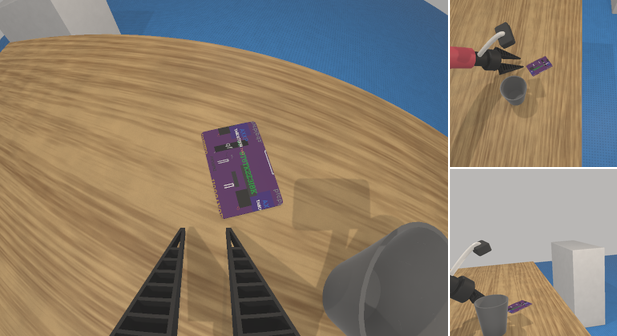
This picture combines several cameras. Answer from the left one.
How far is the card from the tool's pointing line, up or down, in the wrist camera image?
up by 3.1 cm

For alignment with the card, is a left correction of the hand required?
no

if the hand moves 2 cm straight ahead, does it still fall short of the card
yes

